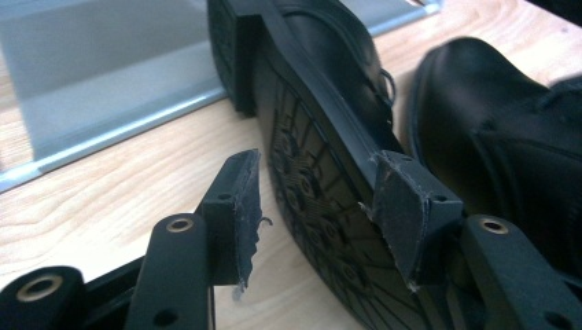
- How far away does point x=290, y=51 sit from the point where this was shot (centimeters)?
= 14.6
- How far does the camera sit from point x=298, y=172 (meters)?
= 0.156
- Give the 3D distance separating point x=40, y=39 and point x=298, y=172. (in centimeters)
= 31.9
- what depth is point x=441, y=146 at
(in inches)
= 9.0
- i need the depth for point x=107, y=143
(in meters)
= 0.232
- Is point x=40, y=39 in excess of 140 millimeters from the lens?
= Yes.
